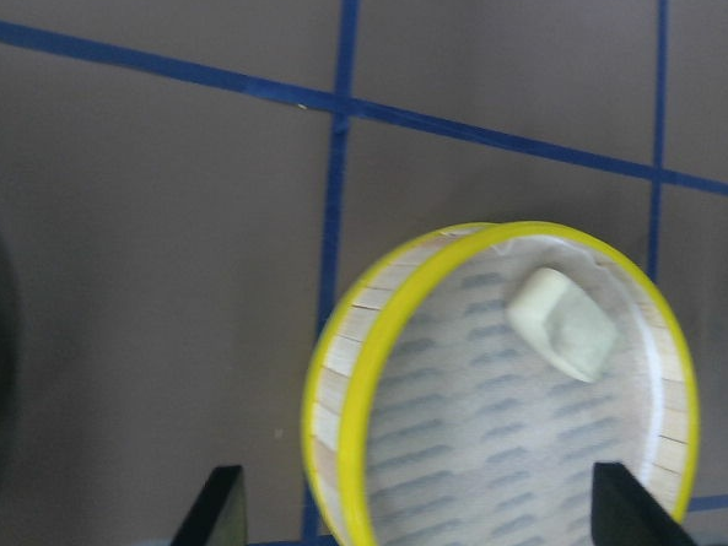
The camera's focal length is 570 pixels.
Which is at less depth: the spot at pixel (192, 221) or the spot at pixel (587, 513)?
Answer: The spot at pixel (192, 221).
In this image, is the spot at pixel (451, 109) over 30 inches away from the camera? (Y/N)
Answer: N.
Could you tell me how far apart the spot at pixel (350, 27) and the spot at pixel (451, 109) really are?
Answer: About 3.0 inches.
Distance, the spot at pixel (89, 217) to the spot at pixel (627, 104)?
Answer: About 14.2 inches.
Estimate the distance from the camera to the spot at pixel (627, 104).
Answer: About 16.0 inches.
Which is closest to the camera between the spot at pixel (350, 27) and the spot at pixel (32, 346)?
Answer: The spot at pixel (32, 346).
Could you check if the spot at pixel (89, 217) is closer to the camera than 20 inches? (Y/N)
Answer: Y.
